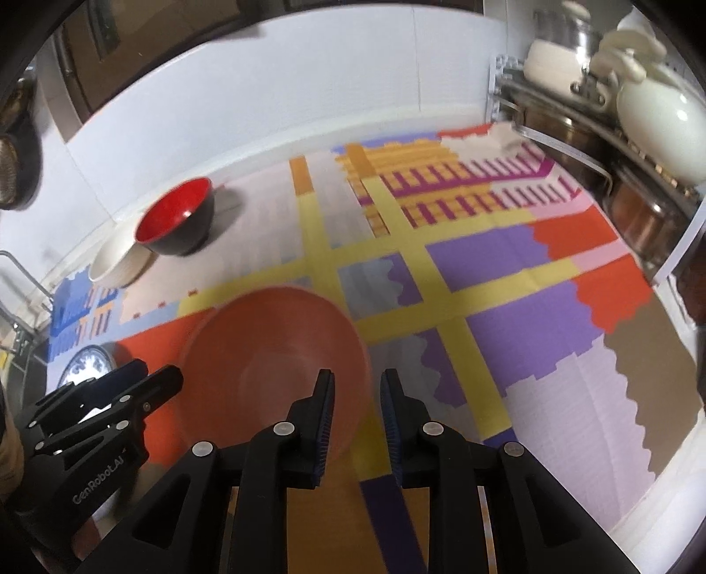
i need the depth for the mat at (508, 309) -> 20.3 cm
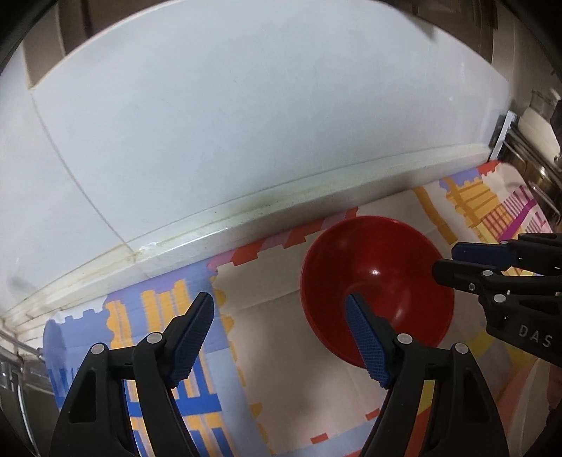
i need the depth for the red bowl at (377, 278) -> 17.9 cm
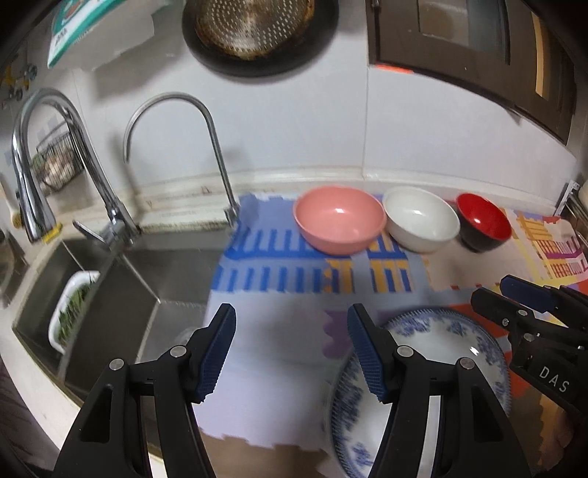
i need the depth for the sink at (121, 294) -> 38.6 cm
